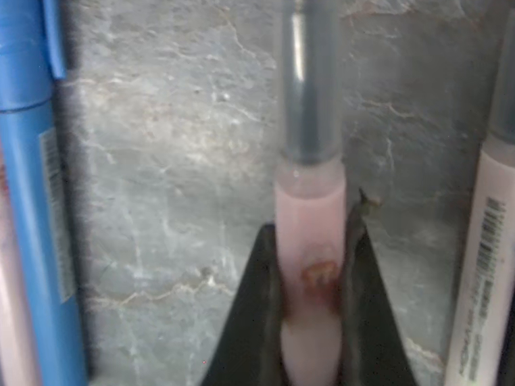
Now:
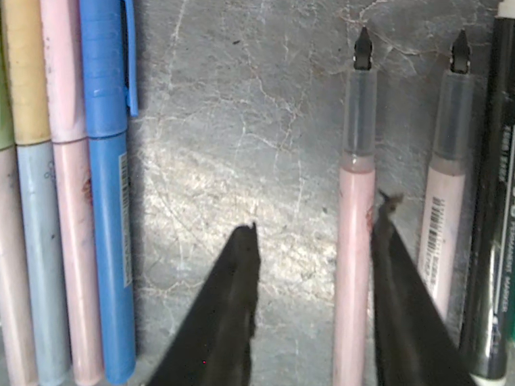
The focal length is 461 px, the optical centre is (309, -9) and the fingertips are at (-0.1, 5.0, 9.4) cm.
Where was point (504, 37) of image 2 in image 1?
out of view
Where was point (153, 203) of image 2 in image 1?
[97, 193]
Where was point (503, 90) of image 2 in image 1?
out of view
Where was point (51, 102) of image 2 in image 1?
out of view
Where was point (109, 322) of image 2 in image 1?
[46, 344]
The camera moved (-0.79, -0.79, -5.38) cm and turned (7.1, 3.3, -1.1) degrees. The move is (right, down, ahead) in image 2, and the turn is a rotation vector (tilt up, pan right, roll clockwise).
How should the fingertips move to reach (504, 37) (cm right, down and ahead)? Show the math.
In image 1: out of view, so can't triangulate
Depth by eye: about 14.7 cm
Right of the camera = (x - centre x) * depth / focal length = (504 - 309) * 14.7 / 461 = 6.2 cm
Down from the camera = (y - centre y) * depth / focal length = (37 - (-9)) * 14.7 / 461 = 1.5 cm
From the fingertips = (right, down, depth) - fingertips = (6.2, 1.5, 14.7) - (-0.1, 5.0, 9.4) = (6.3, -3.5, 5.3) cm
Between the fingers? no
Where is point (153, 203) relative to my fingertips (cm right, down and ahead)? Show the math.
In image 1: (97, 193)
Lens distortion: small
Without the rotation = (97, 193) rotated by (-7.1, -3.3, 1.1) degrees = (43, 268)
Shift in x = 43 - 153 = -110 px
Pixels from centre = 43 - 309 = -266 px
Depth = (focal length * move right - pixels from centre * move ahead) / shift = (461 * (-0.79) - (-266) * (-5.38)) / (-110) = (-364.19 - 1431.08) / (-110) = -1795.27 / (-110) = 16.3 cm
Right of the camera: about -5.6 cm
Down from the camera: about 7.0 cm
From the fingertips = (right, down, depth) - fingertips = (-5.6, 7.0, 16.3) - (-0.1, 5.0, 9.4) = (-5.5, 2.0, 6.9) cm
Between the fingers? no
